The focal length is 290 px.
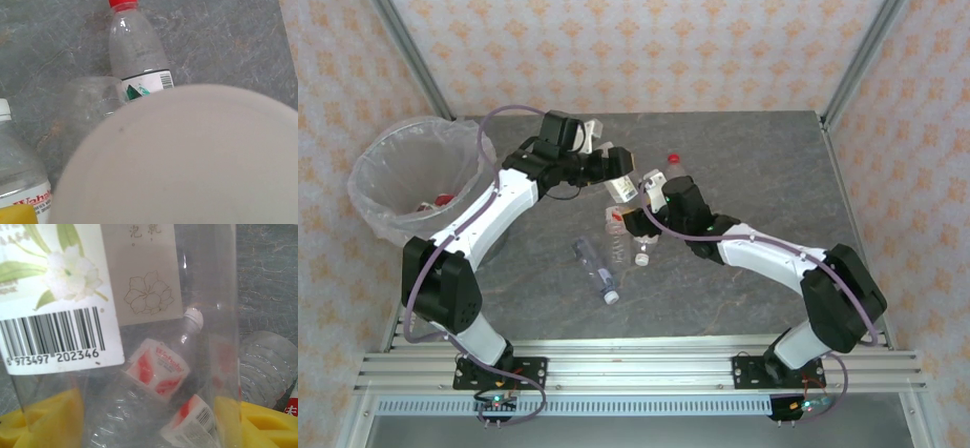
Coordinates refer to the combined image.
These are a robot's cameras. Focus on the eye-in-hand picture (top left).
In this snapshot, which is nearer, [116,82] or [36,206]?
[36,206]

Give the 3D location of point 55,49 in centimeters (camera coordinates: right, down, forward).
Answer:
(-10.0, -6.6, 30.7)

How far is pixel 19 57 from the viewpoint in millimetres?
284

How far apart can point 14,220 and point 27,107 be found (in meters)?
0.219

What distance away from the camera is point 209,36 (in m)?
0.468

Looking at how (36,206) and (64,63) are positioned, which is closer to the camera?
(36,206)

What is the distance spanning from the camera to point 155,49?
318 millimetres

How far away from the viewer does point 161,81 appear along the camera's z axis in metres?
0.309

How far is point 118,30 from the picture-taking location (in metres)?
0.313

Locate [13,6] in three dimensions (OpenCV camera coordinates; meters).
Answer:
(-0.135, -0.105, 0.287)

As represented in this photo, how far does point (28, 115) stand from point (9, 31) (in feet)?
0.277

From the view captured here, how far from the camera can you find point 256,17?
1.866 feet

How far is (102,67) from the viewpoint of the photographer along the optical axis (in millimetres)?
339

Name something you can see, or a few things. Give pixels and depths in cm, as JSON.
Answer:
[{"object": "red-capped bottle", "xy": [136, 46], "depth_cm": 30.8}]

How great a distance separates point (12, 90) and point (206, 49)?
29.9cm

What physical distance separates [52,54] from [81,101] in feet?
0.272

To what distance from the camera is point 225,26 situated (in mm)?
498

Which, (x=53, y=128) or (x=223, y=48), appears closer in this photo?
(x=53, y=128)
